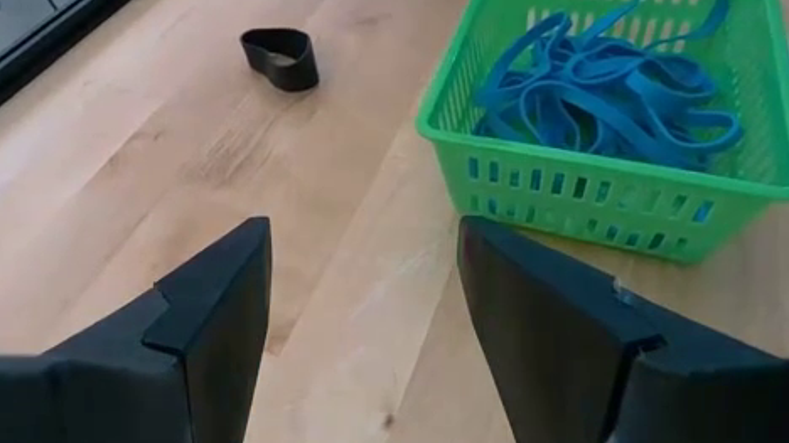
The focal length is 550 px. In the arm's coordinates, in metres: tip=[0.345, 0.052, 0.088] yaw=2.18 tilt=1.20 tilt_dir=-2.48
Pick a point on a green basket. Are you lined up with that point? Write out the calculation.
Green basket: at (653, 209)
Going straight down, the gripper lands at: (389, 441)
Error right in the picture ≈ 0.090 m
Error up in the picture ≈ 0.049 m
Picture right, in the arm's axes = (cos(yaw), sin(yaw)) = (cos(2.18), sin(2.18)) = (-0.572, 0.820)
Picture up, in the arm's axes = (-sin(yaw), cos(yaw)) = (-0.820, -0.572)
Move = error right * picture right + error up * picture up = 0.090 * (-0.572, 0.820) + 0.049 * (-0.820, -0.572) = (-0.092, 0.046) m
Target = tip + move = (0.345, 0.052) + (-0.092, 0.046) = (0.253, 0.098) m
Length of the move = sqrt((-0.092)^2 + 0.046^2) = 0.103 m
Lined up (within 0.02 m)? 0.103 >= 0.02, so no
